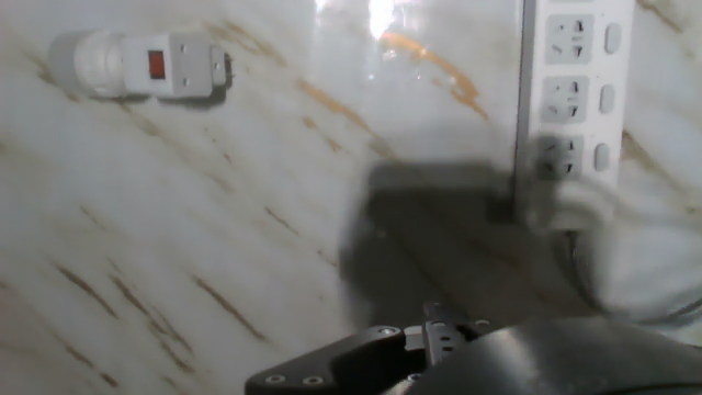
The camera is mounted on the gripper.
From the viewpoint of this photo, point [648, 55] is 15.3 in away.
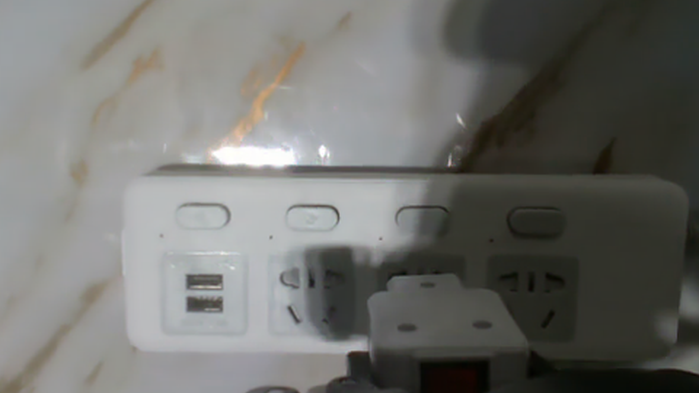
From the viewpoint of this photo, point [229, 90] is 10.8 in away.
